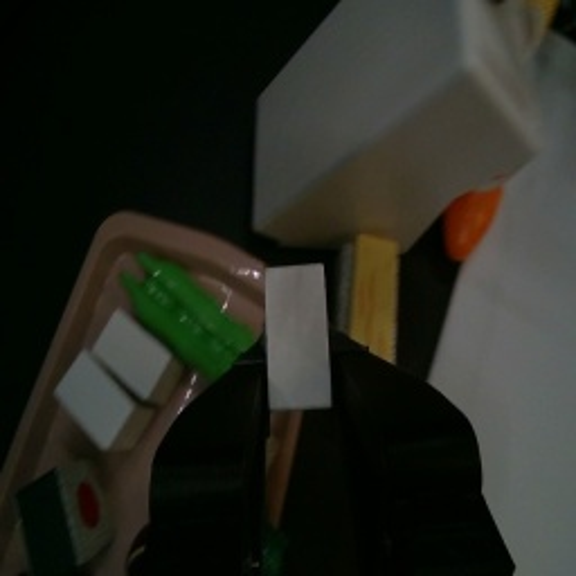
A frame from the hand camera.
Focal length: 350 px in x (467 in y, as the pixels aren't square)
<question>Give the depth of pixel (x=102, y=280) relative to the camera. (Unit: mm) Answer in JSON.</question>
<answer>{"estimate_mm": 252}</answer>
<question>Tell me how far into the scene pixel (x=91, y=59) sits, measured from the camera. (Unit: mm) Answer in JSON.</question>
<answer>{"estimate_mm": 307}</answer>
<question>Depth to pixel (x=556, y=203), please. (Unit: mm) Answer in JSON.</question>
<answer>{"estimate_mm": 321}</answer>
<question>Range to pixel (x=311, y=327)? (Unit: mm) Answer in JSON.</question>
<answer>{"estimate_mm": 109}</answer>
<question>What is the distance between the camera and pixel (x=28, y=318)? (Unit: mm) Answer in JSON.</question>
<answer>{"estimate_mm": 251}</answer>
